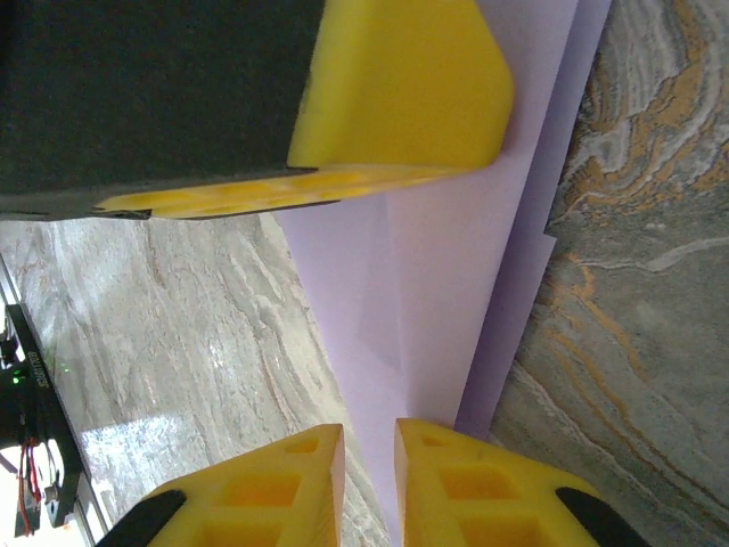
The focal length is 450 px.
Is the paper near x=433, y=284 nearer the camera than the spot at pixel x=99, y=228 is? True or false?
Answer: True
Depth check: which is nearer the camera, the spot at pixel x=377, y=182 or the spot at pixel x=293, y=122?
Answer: Going with the spot at pixel x=293, y=122.
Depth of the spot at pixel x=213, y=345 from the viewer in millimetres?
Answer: Around 174 mm.
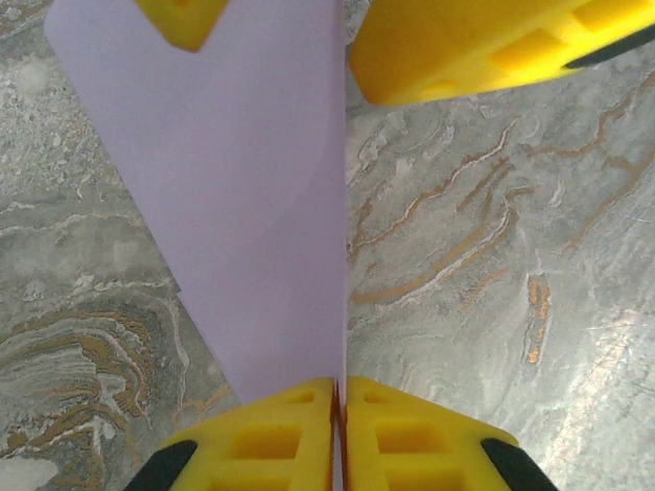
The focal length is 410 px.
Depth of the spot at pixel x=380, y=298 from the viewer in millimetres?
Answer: Around 114 mm.
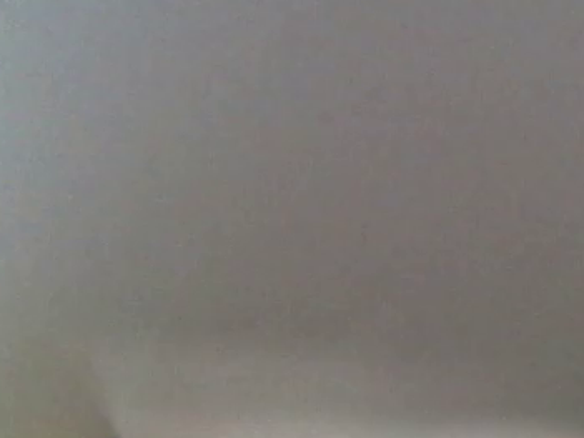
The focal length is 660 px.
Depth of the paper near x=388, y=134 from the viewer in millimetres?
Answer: Around 73 mm.
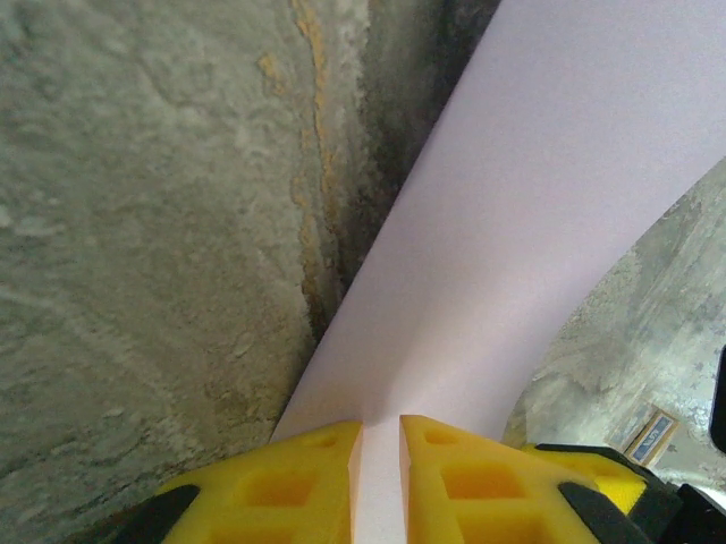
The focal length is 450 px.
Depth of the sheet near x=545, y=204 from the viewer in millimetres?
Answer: Around 99 mm.
